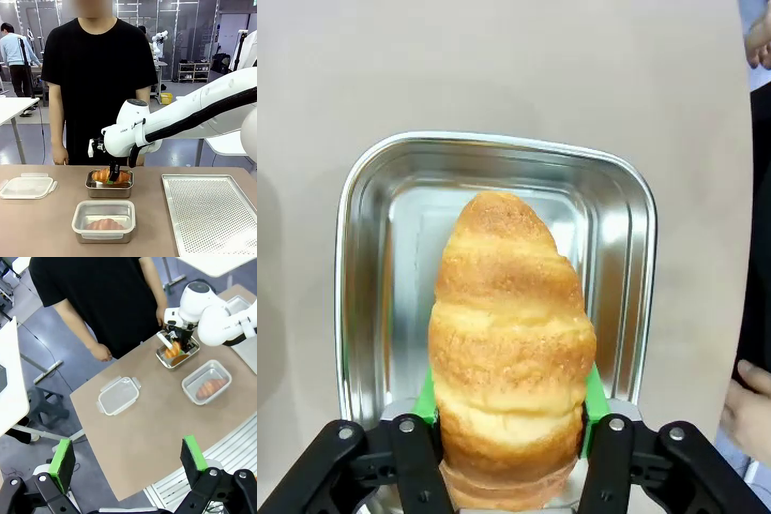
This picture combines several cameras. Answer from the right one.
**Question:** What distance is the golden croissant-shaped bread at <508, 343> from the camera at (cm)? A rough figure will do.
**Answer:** Close to 10 centimeters.

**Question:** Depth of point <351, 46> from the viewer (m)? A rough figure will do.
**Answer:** Looks like 0.17 meters.

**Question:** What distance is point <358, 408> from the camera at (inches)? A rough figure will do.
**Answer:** Looks like 6 inches.

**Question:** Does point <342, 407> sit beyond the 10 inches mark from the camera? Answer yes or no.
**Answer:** No.

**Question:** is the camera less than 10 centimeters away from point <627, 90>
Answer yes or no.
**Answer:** No.

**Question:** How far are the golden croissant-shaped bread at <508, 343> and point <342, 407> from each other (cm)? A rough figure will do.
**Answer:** Roughly 8 centimeters in a straight line.

